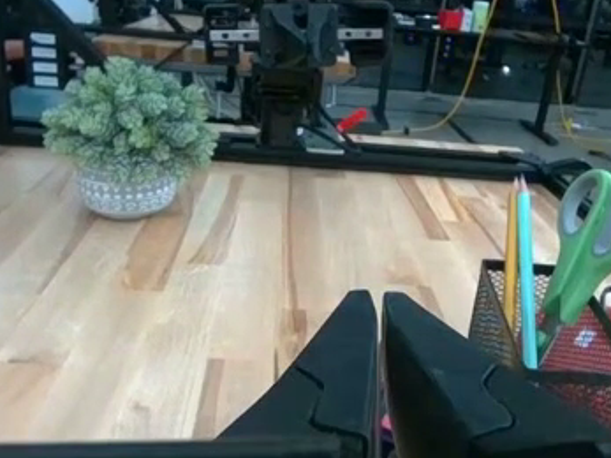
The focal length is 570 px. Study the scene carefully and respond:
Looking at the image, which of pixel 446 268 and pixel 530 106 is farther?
pixel 530 106

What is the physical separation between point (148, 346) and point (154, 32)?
5.352 feet

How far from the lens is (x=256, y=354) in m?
0.39

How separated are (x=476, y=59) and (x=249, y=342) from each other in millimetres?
4524

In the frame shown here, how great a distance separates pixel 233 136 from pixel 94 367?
0.48 meters

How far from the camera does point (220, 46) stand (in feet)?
1.88

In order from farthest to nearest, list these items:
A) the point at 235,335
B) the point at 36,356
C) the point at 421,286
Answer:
1. the point at 421,286
2. the point at 235,335
3. the point at 36,356

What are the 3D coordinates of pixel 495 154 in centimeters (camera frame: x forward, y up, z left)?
(83.0, 11.0, -28.0)

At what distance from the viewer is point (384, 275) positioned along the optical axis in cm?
50.3

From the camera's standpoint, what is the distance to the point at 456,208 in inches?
26.26

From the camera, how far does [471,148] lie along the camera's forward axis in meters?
0.86

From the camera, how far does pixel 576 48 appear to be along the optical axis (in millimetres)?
4396

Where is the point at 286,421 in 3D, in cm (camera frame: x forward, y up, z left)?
(6.1, -2.0, 0.2)

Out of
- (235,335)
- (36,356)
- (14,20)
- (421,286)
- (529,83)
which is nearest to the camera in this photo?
(36,356)

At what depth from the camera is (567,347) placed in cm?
29.2

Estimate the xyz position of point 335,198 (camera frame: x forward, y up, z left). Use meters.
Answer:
(0.665, 0.036, -0.035)

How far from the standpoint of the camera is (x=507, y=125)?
443.9cm

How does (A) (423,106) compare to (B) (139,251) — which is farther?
(A) (423,106)

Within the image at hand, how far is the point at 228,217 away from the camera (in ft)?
1.95

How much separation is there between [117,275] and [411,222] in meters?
0.31

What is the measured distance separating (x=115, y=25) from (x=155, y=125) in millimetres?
1553

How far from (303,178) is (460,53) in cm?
421.2

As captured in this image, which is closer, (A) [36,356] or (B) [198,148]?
(A) [36,356]
